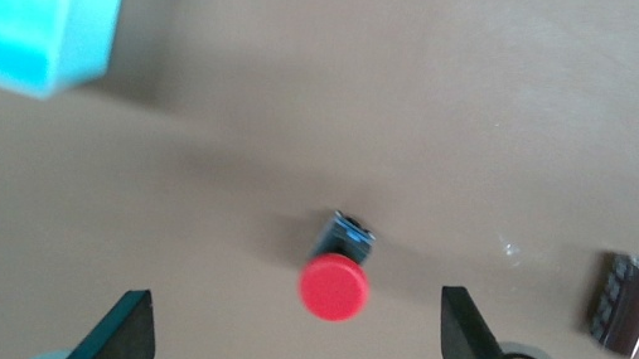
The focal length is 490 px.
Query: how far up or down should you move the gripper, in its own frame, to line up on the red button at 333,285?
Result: Down: 4.0 cm.
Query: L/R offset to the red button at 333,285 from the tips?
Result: Right: 1.2 cm.
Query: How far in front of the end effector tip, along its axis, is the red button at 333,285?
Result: Approximately 9.9 cm.
